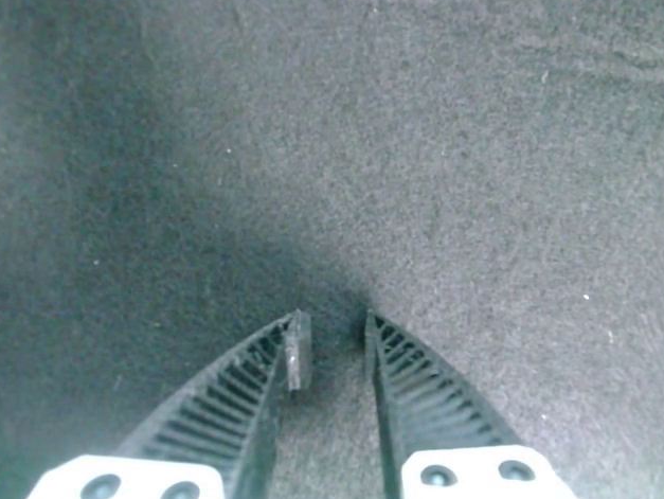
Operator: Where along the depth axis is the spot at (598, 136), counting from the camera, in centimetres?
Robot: Around 13 centimetres.
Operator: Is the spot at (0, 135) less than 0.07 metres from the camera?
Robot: No.
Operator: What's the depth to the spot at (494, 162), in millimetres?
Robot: Around 133 millimetres.
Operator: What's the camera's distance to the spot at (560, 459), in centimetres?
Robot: Around 13 centimetres.
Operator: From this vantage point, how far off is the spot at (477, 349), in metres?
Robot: Around 0.13 metres.
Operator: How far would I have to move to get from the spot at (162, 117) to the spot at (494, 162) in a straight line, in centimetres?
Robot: Around 9 centimetres.
